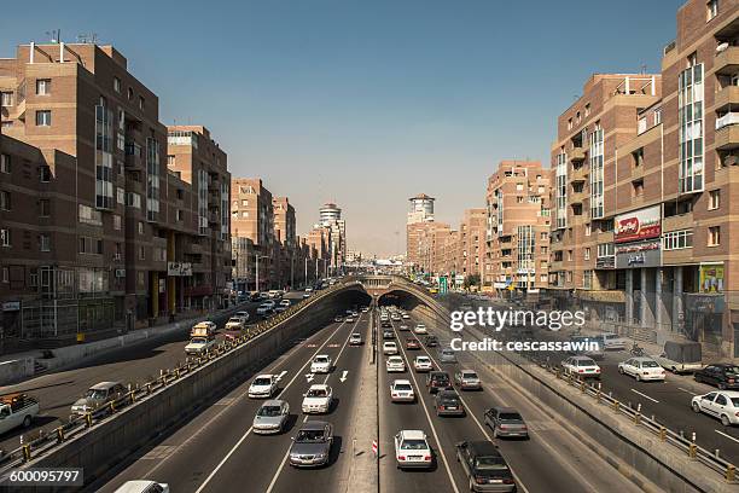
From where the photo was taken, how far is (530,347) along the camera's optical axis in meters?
45.6

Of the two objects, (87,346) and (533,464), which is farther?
(87,346)

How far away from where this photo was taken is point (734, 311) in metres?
43.7

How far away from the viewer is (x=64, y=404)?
3409 centimetres

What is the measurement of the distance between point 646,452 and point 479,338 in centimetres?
3813

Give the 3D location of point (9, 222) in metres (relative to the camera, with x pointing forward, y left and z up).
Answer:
(49.28, 31.76, 2.07)

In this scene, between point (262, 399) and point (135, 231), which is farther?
point (135, 231)

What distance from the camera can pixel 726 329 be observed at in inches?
1729

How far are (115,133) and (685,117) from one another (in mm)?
61347

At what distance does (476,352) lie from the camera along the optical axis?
61.3 meters

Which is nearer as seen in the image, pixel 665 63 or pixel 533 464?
pixel 533 464

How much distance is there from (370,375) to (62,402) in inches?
1027

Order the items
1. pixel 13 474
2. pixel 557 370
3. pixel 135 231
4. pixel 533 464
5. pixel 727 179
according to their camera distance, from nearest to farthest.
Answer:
pixel 13 474, pixel 533 464, pixel 557 370, pixel 727 179, pixel 135 231

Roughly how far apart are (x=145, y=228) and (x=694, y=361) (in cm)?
6609

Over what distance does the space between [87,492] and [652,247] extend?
56014 mm

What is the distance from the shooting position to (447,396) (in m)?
35.9

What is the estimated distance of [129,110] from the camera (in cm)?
7125

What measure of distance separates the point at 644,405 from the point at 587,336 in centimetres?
1578

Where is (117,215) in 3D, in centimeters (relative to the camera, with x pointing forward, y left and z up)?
(6756, 3041, 372)

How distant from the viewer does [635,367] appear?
4166cm

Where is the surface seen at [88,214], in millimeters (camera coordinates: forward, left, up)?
(60562, 30399, 3465)

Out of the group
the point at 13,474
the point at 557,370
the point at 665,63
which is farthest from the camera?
the point at 665,63

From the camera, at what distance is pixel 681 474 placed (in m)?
20.4
